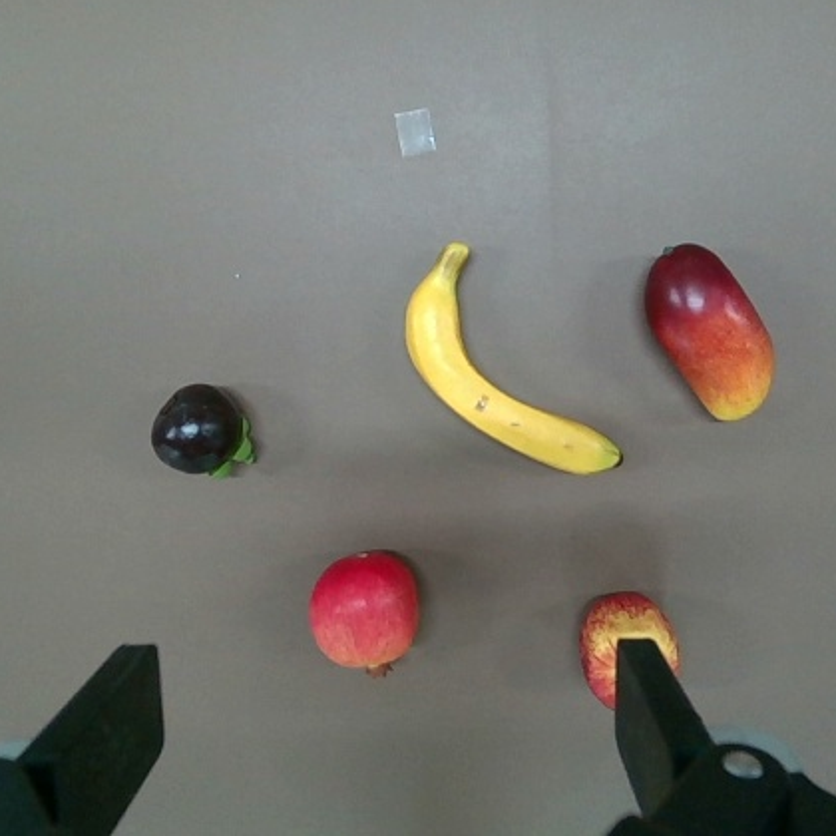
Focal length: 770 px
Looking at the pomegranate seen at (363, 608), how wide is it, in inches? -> 2.9
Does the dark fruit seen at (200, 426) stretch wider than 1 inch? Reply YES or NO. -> YES
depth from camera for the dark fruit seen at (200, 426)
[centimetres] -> 52.0
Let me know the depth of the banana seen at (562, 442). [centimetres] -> 51.7
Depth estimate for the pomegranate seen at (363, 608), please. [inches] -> 20.2
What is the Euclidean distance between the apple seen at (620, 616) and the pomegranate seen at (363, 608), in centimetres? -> 17.4
